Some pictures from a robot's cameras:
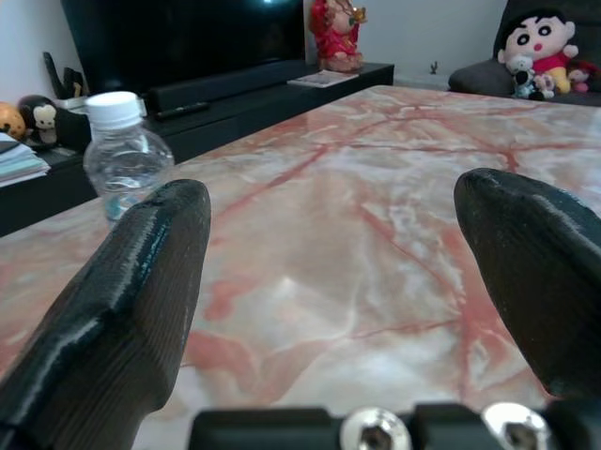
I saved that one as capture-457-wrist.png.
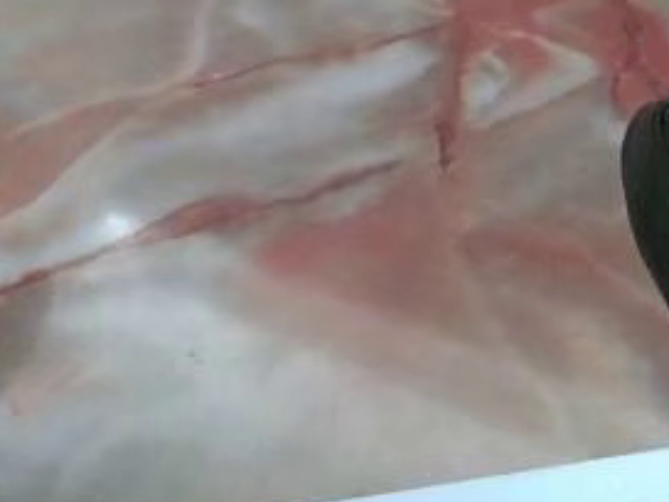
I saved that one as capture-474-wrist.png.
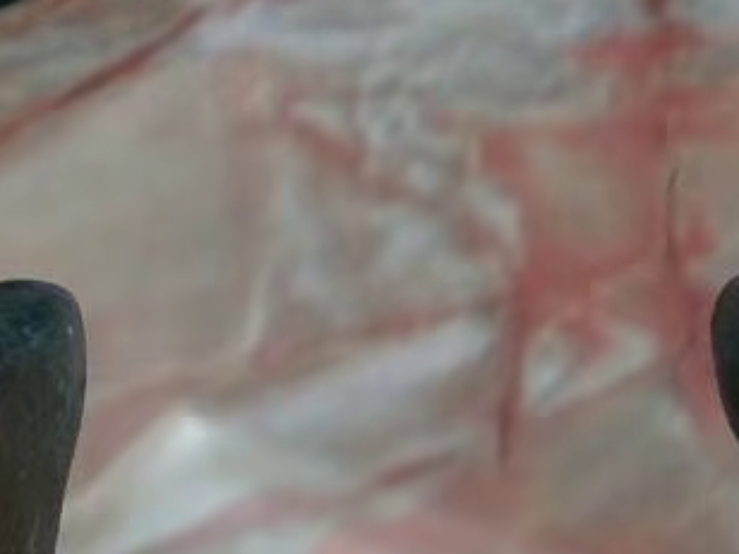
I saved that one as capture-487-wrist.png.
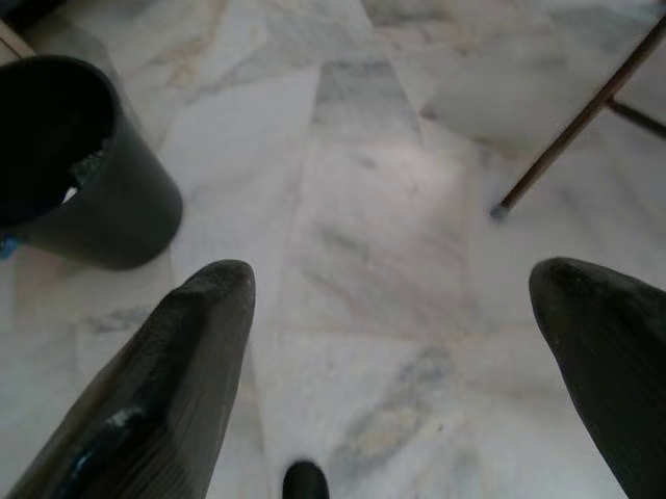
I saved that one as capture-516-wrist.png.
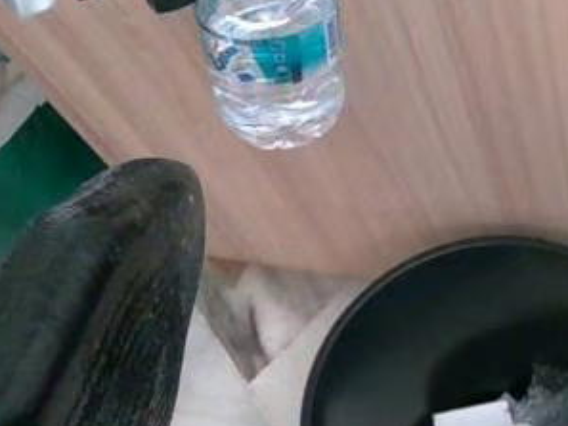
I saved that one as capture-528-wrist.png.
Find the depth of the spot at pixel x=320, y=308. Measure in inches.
36.5
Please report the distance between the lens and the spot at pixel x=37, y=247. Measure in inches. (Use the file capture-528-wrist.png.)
3.0
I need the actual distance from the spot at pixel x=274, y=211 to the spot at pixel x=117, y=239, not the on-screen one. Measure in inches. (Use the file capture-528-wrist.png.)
28.0
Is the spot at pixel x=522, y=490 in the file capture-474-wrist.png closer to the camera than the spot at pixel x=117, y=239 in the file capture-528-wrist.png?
No
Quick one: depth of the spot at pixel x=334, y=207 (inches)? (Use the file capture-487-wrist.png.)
12.1
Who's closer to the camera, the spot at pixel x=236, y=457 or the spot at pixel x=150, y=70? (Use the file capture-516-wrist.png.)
spot at pixel x=236, y=457
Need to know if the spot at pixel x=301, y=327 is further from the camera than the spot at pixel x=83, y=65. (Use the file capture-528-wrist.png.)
Yes
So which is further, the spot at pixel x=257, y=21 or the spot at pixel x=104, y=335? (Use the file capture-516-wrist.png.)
spot at pixel x=257, y=21
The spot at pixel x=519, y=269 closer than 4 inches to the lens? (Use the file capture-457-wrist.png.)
Yes
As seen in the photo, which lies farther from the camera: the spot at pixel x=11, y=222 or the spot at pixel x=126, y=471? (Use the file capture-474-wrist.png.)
spot at pixel x=11, y=222
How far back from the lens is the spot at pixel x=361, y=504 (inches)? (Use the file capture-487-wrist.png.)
7.7
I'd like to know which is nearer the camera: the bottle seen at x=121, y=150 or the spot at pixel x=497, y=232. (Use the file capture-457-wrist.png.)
spot at pixel x=497, y=232
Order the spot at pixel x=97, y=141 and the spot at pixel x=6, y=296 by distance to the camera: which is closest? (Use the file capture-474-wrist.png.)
spot at pixel x=6, y=296
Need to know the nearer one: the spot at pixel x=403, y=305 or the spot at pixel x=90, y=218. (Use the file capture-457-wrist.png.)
spot at pixel x=403, y=305
